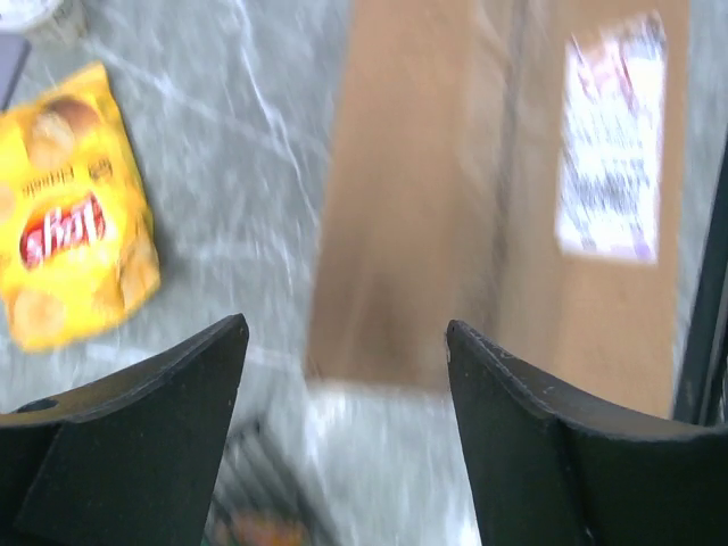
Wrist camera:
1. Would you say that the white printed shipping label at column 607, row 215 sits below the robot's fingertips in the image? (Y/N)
N.
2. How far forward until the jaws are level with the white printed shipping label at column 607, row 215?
It's 9.0 cm.
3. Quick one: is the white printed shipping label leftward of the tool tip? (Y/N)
N
